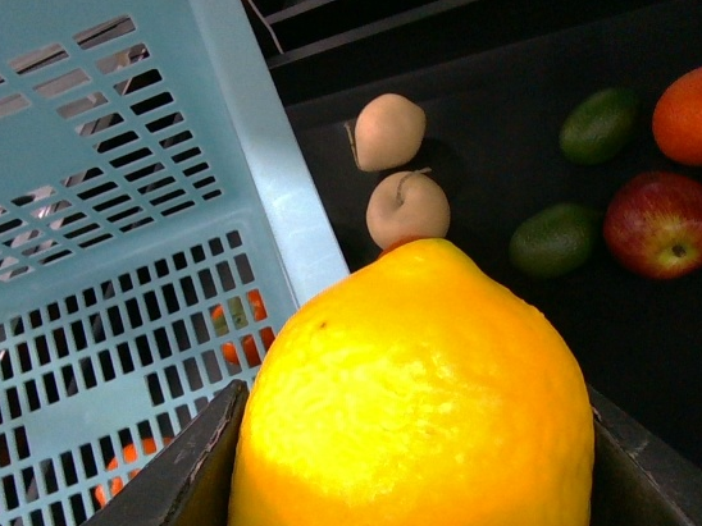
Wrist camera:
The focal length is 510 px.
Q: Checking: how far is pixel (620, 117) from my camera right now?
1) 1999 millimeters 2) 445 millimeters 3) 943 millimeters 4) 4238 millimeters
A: 2
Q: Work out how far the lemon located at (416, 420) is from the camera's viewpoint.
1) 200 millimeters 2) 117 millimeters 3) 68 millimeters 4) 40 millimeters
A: 3
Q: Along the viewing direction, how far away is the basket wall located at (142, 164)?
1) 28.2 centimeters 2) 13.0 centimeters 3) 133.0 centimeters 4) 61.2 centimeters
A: 1
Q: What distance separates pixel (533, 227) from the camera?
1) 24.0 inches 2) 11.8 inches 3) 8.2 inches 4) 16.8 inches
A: 4
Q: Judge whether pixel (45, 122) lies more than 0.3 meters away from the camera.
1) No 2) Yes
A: 1
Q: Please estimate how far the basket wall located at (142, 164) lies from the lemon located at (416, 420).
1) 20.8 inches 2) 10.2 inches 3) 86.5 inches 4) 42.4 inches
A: 2
